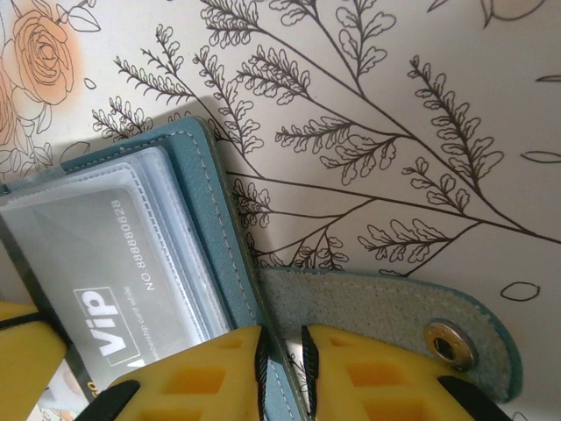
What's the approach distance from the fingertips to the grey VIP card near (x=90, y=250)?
16 millimetres

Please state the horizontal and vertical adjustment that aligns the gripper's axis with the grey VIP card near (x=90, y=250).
57 millimetres left, 19 millimetres up

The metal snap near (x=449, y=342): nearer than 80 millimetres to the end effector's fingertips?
yes

